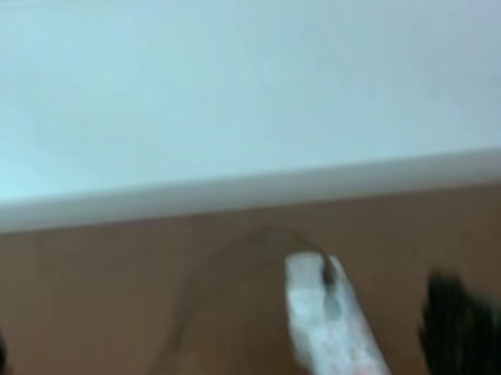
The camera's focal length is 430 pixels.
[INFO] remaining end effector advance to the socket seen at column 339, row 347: 24.9 centimeters.
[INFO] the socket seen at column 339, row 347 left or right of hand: Right.
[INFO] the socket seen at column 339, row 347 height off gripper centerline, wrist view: Down 26.9 centimeters.
